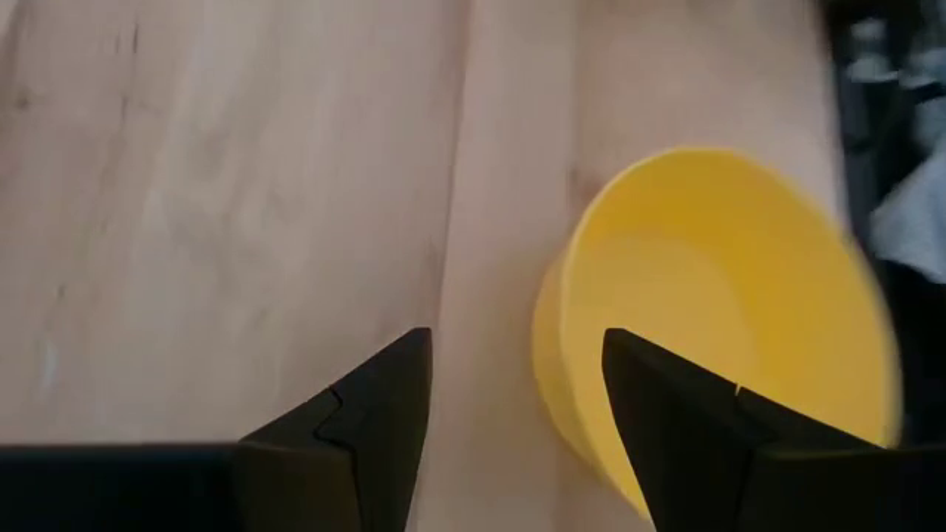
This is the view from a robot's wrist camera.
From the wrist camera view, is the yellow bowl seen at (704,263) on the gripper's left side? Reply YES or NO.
NO

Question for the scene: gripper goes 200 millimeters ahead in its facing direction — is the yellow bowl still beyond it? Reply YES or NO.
NO

